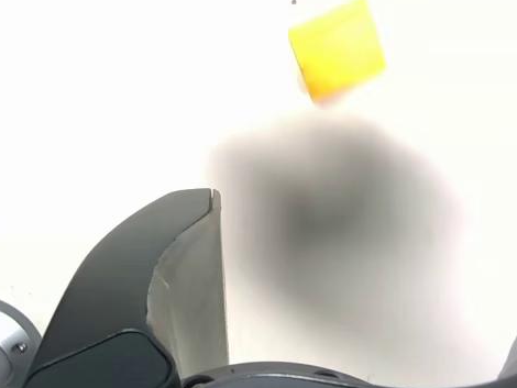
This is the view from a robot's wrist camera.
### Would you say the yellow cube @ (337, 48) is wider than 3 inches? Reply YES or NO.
NO.

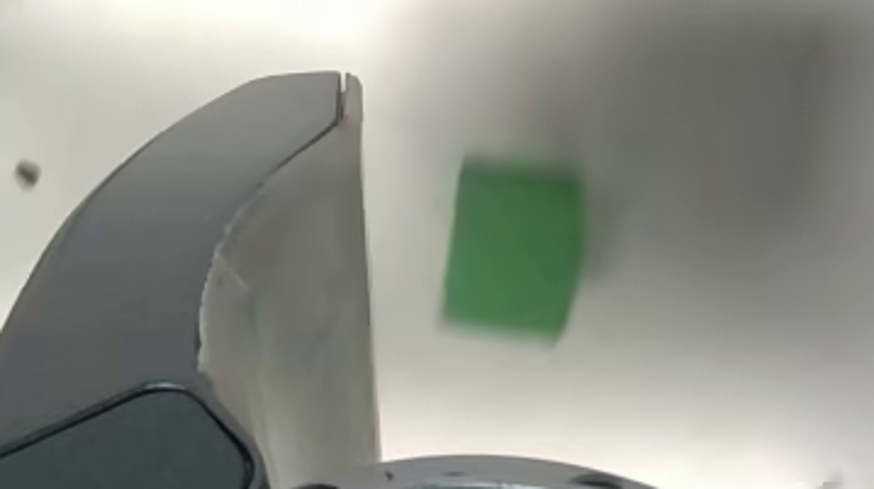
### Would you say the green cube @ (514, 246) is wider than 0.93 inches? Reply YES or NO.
YES.

